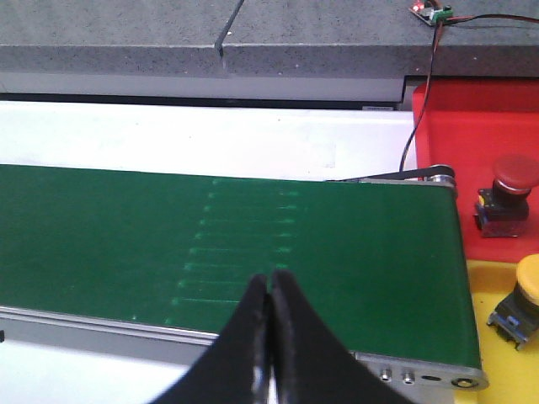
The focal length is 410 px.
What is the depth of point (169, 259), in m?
0.331
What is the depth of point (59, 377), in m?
0.349
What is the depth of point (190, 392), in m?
0.063
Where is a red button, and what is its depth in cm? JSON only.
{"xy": [517, 170], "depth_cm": 33.7}
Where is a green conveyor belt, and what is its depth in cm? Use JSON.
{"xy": [141, 247], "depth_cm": 34.2}
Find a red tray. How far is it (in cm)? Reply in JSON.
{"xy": [477, 121], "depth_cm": 49.2}
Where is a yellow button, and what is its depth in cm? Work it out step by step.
Position in the image: (528, 267)
Opposite edges: (527, 256), (527, 297)
Apparent size = 297 − 256 = 41 px
Real size ≈ 2.8 cm
Depth = focal length × real size ÷ apparent size = 410 × 2.8 ÷ 41 = 28.0 cm
